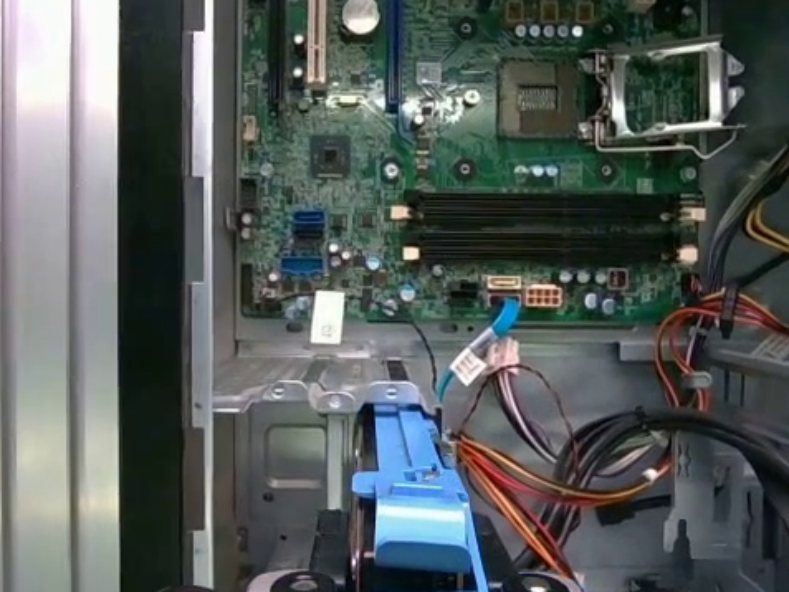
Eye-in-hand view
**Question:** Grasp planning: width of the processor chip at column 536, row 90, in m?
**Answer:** Probably around 0.039 m.

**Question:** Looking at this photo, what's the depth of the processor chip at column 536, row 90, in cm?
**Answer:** About 34.3 cm from the camera.

